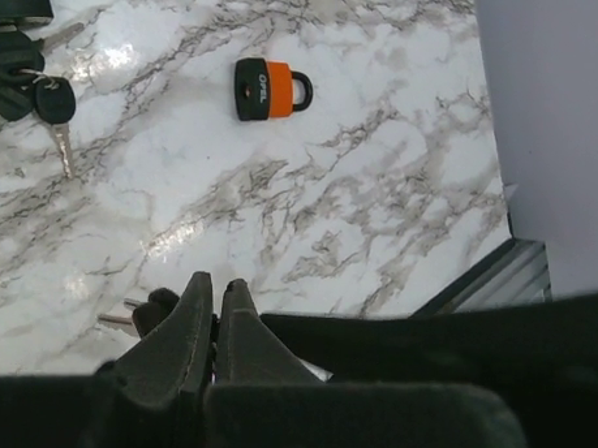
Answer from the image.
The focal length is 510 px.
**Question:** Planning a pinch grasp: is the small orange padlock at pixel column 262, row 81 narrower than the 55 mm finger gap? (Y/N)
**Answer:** Y.

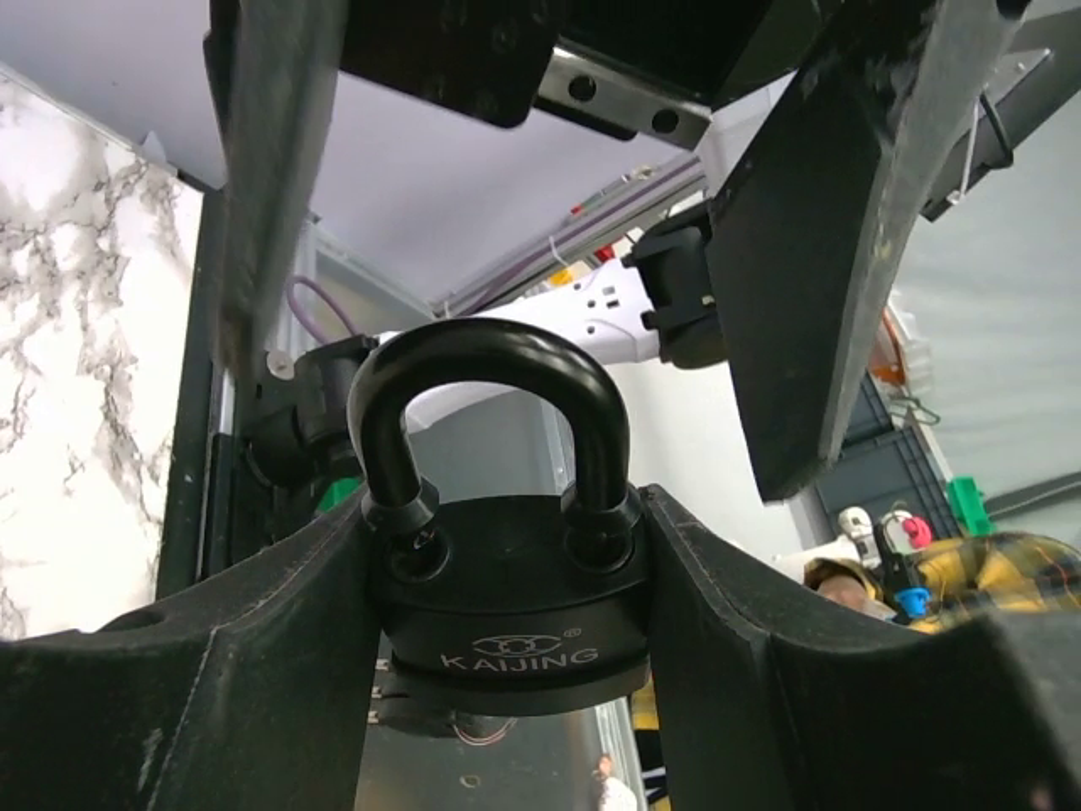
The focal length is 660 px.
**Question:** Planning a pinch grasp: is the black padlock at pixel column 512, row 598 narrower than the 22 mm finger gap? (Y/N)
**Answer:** N.

